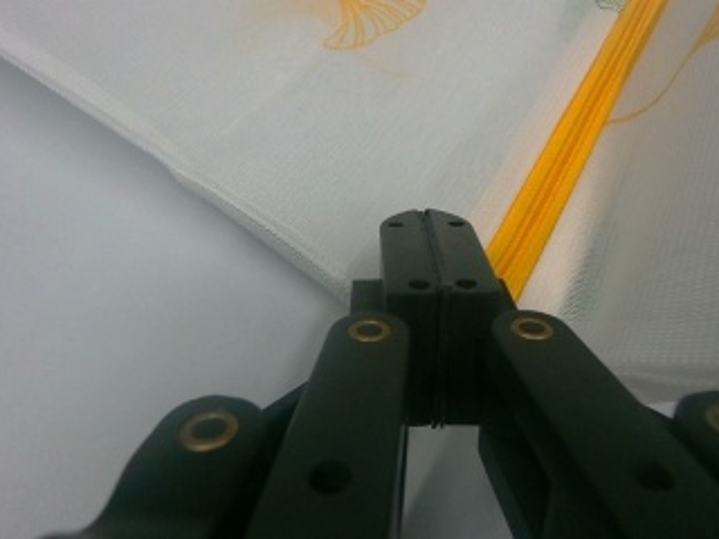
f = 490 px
the spot at pixel (133,432) distance to camera:
10.0 centimeters
which nearer the spot at pixel (324,46) or the spot at pixel (122,259):
The spot at pixel (122,259)
depth order the spot at pixel (113,436) vs the spot at pixel (486,34) - farther:
The spot at pixel (486,34)
estimated depth of the spot at pixel (574,174):
12.1 centimeters
